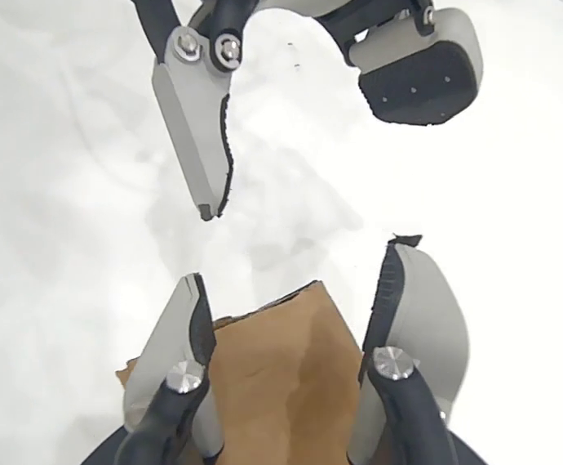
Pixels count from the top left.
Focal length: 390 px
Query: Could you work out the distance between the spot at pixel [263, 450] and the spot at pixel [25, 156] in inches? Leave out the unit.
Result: 9.4
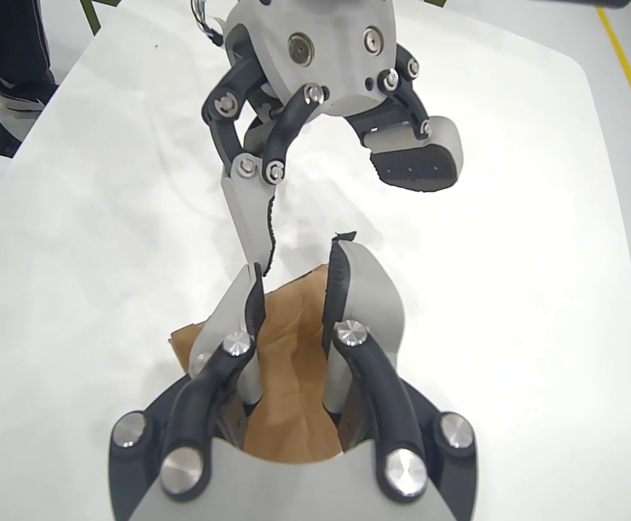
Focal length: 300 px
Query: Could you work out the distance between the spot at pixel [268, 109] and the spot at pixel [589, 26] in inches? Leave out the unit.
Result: 114.3
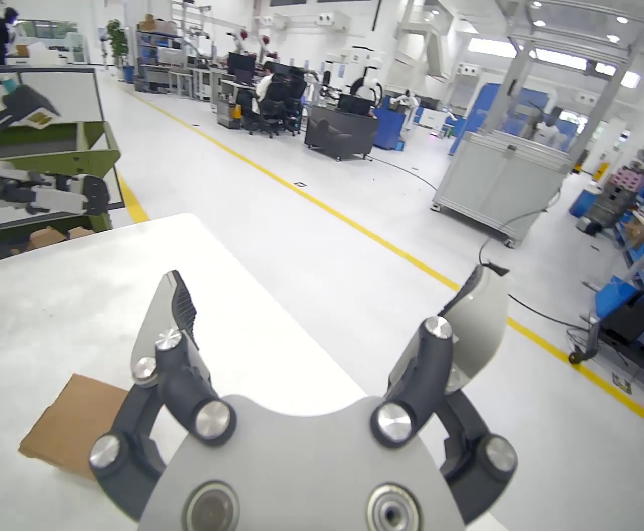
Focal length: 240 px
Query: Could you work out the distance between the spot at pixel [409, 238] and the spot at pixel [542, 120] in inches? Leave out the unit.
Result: 70.3
